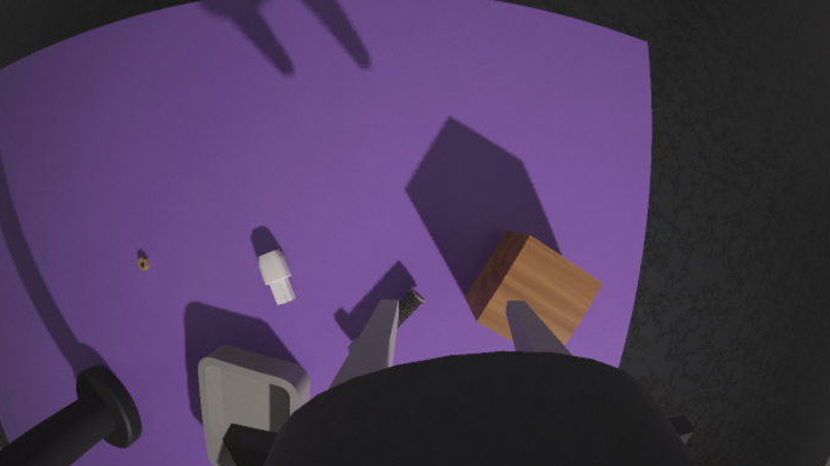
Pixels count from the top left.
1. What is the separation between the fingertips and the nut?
25.6 cm
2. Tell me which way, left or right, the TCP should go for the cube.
right
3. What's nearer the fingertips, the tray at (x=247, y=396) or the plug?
the plug
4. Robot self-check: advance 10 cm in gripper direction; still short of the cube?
no
